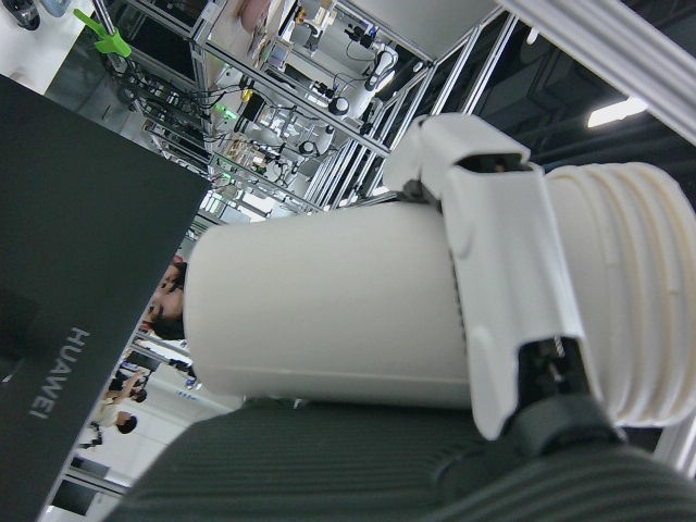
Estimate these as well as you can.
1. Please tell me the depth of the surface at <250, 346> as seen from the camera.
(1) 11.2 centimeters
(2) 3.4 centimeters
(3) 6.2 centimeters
(1) 11.2 centimeters
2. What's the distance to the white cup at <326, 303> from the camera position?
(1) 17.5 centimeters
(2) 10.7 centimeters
(2) 10.7 centimeters
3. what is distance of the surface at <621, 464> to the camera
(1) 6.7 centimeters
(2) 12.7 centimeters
(1) 6.7 centimeters
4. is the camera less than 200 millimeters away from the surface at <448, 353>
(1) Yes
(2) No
(1) Yes
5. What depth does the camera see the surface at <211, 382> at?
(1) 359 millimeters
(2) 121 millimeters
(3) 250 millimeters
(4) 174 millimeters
(2) 121 millimeters
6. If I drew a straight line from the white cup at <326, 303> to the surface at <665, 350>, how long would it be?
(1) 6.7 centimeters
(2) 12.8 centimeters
(1) 6.7 centimeters
